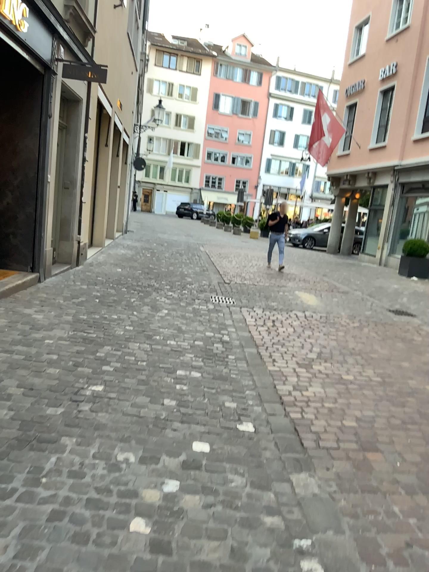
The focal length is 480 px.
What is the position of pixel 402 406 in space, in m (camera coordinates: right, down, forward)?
(1.33, 0.89, 3.35)

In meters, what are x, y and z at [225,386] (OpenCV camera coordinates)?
(0.09, 0.81, 3.60)

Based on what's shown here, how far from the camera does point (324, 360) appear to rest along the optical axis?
4523 millimetres

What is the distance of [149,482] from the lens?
220 centimetres

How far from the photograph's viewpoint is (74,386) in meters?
3.12

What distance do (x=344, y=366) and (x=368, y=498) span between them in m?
2.11

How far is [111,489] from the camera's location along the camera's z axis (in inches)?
82.7

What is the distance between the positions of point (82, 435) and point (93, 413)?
275 millimetres

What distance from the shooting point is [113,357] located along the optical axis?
12.5 feet

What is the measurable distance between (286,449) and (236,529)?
33.3 inches

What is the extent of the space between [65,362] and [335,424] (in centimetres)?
197

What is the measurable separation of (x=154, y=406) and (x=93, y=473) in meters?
0.87

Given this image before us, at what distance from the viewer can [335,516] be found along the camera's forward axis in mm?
2127

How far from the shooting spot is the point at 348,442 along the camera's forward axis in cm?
288

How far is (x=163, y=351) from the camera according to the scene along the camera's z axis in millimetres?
4184

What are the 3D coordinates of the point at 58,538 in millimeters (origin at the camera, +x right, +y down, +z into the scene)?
(-574, 954, 1755)

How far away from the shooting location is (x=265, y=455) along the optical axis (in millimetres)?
2643
